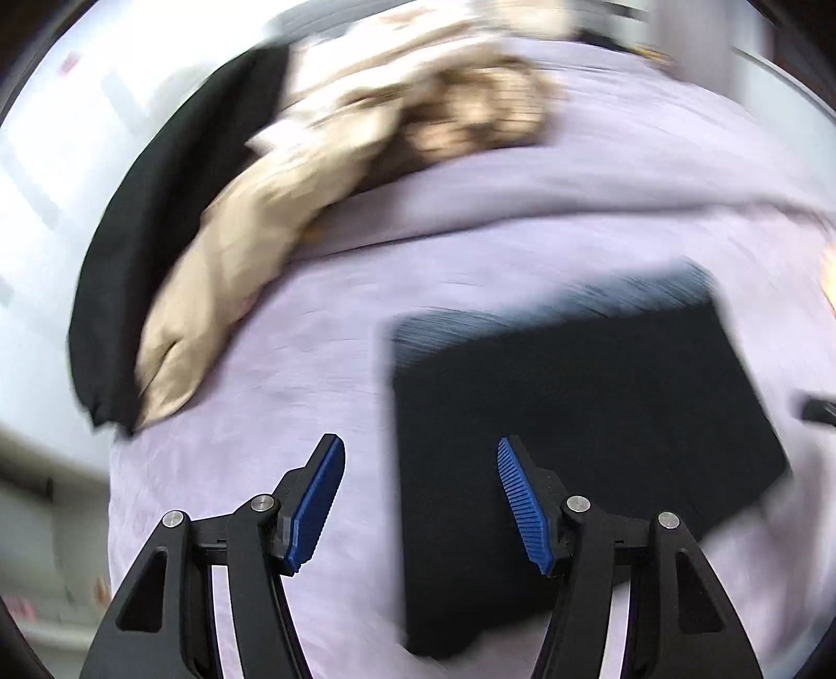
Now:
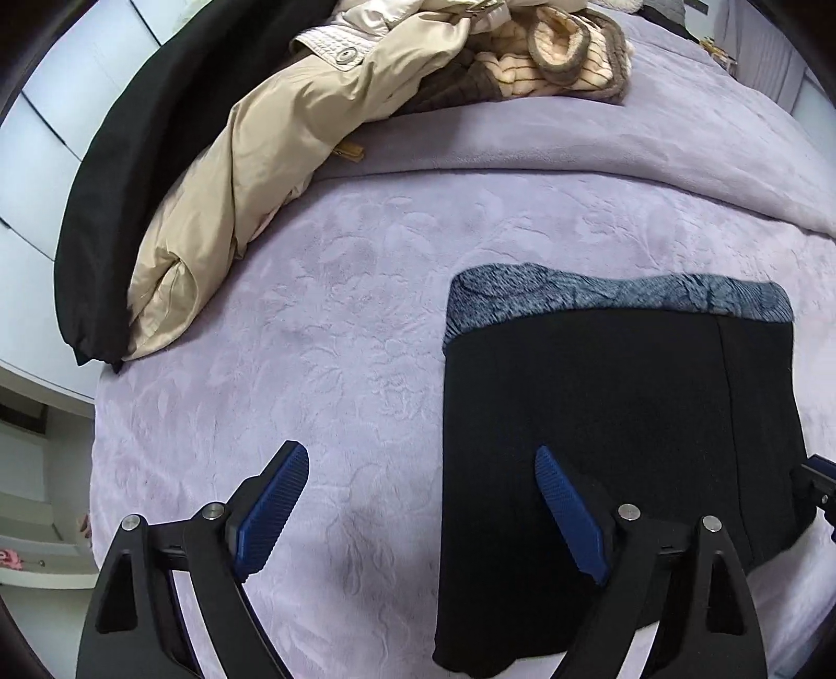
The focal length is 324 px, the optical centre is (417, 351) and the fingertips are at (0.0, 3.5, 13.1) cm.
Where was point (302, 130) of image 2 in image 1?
[268, 225]
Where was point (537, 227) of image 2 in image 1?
[466, 279]
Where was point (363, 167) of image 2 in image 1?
[324, 248]
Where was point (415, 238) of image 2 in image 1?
[369, 305]
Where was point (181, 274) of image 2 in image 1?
[183, 352]
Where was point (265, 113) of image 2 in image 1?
[236, 213]
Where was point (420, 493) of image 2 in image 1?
[385, 511]
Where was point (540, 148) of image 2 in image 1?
[465, 207]
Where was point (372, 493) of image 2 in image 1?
[350, 514]
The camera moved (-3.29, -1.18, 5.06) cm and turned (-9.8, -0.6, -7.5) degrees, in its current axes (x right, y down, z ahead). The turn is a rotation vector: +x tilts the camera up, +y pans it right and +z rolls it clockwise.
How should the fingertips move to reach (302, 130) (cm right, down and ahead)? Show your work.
Same point in image 1: (268, 225)
Lens distortion: too large to triangulate
Depth ≈ 20.0 cm
Right of the camera ≈ -9.1 cm
Down from the camera ≈ -17.5 cm
Offset = (right, down, depth) - fingertips = (-9.1, -17.5, 20.0) - (0.0, 3.5, 13.1) = (-9.1, -21.0, 6.9) cm
Between the fingers? no
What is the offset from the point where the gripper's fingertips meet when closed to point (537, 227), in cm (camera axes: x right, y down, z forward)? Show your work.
Same point in image 1: (466, 279)
Lens distortion: too large to triangulate
Depth ≈ 22.6 cm
Right of the camera ≈ 9.3 cm
Down from the camera ≈ -9.6 cm
Offset = (right, down, depth) - fingertips = (9.3, -9.6, 22.6) - (0.0, 3.5, 13.1) = (9.3, -13.1, 9.5) cm
Between the fingers? no
